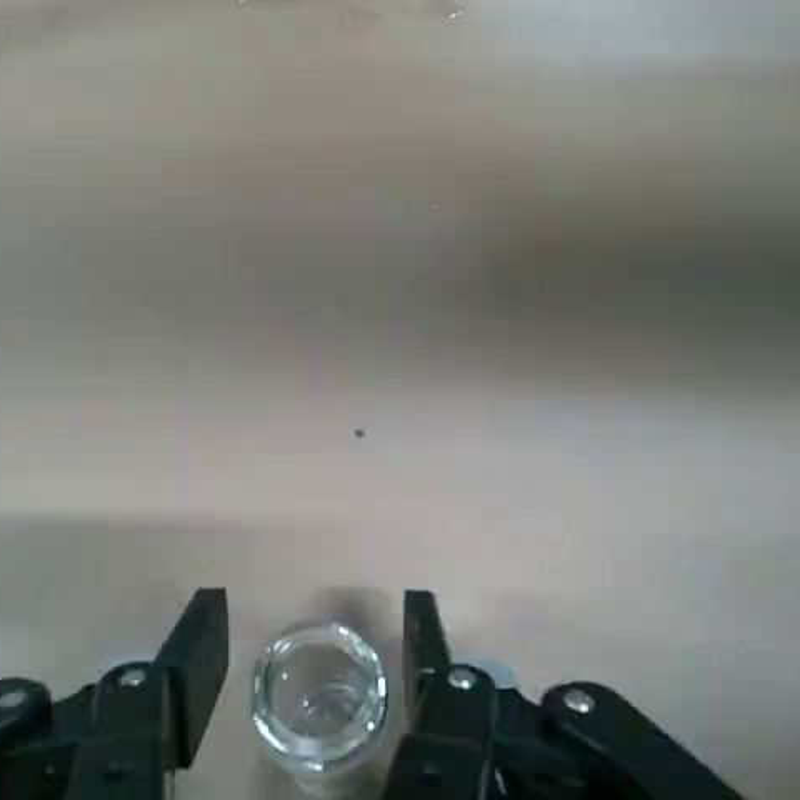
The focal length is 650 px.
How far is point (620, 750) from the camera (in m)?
0.088
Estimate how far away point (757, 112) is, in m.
0.320
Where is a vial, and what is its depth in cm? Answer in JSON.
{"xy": [320, 687], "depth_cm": 16.2}
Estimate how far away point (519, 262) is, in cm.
26.6
